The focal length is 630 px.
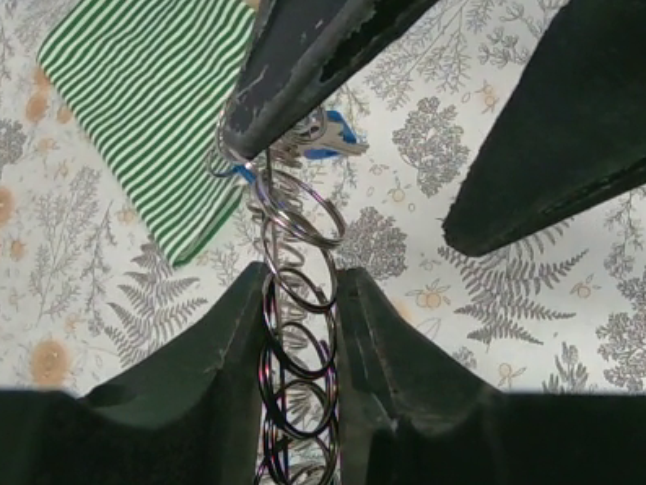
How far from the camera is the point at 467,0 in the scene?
0.471 meters

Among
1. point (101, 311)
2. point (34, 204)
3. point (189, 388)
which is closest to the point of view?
point (189, 388)

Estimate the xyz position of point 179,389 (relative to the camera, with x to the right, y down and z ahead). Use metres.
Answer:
(-0.017, 0.017, 0.076)

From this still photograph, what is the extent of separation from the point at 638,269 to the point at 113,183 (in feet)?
1.422

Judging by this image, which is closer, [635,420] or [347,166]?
[635,420]

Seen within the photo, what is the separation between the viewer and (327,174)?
0.497 metres

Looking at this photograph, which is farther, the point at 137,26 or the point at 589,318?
the point at 137,26

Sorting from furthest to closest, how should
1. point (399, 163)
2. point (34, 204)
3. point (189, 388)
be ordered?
point (34, 204) > point (399, 163) > point (189, 388)

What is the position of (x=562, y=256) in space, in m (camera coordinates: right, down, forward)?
(0.160, 0.009, 0.427)

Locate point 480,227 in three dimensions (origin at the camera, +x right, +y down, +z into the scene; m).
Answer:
(0.036, -0.004, 0.147)

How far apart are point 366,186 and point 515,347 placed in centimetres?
15.7

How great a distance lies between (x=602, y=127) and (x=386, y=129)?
0.358 meters

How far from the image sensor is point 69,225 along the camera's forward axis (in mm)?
587

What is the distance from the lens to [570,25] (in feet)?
0.477

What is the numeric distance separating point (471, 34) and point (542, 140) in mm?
357

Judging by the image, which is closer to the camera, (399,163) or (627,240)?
(627,240)

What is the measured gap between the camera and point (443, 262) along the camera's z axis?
17.93 inches

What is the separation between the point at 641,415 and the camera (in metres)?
0.034

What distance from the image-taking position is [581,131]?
13.5cm

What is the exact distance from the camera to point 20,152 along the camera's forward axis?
0.622 metres

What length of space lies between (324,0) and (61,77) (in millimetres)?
582

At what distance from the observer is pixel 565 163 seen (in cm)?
13.5

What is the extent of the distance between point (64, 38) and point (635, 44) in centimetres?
58.5
